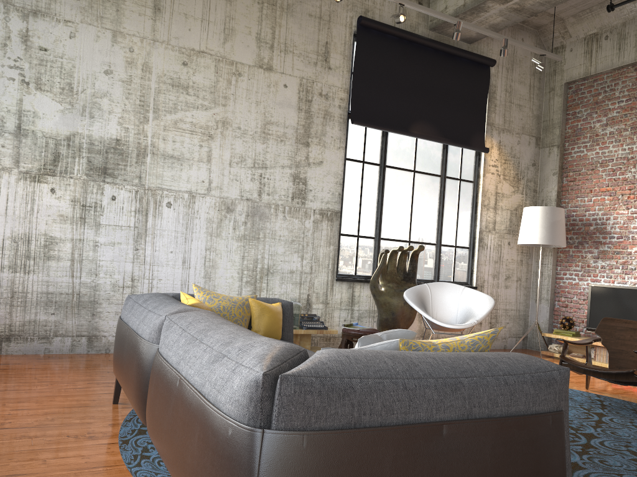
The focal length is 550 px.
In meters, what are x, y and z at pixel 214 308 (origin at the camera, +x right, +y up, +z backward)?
(-0.73, -0.37, -3.86)

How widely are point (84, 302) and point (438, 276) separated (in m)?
4.93

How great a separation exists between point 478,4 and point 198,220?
14.9 ft

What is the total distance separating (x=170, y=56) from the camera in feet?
20.6

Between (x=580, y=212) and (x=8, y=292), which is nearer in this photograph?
(x=8, y=292)

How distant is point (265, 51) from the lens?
269 inches

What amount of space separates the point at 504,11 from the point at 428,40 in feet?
3.47

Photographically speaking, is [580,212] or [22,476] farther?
[580,212]

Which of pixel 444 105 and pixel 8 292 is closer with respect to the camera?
pixel 8 292

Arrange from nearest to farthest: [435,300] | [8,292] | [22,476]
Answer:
[22,476] → [8,292] → [435,300]

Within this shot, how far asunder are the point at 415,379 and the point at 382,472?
307mm

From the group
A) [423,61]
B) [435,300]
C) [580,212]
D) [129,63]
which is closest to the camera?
[129,63]

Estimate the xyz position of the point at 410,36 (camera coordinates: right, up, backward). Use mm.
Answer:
(1290, 3076, -7700)

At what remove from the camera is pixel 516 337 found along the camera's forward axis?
9.01 m

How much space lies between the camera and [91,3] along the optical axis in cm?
587

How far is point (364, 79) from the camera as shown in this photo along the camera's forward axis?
7.51 m

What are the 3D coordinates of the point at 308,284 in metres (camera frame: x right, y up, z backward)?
(-0.13, -0.36, -7.17)

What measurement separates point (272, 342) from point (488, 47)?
809cm

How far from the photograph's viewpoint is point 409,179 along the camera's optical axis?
8042 mm

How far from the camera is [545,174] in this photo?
9070mm

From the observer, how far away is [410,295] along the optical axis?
644cm

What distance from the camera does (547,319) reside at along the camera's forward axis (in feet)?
28.9

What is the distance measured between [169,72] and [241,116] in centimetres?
95
